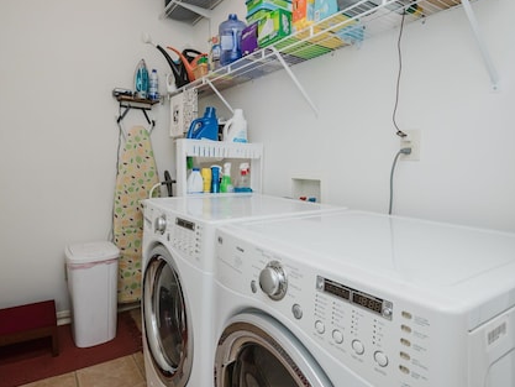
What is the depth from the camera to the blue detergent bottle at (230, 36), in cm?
188.0
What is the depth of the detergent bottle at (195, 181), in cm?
192.1
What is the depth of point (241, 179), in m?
2.082
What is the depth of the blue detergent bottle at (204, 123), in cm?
203.3
